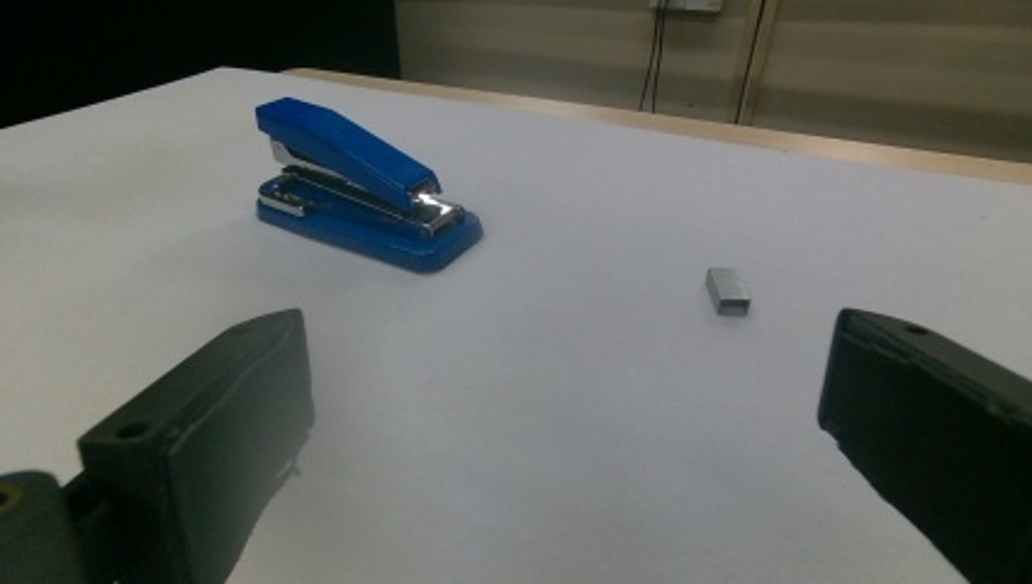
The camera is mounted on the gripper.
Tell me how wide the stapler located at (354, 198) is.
0.06 m.
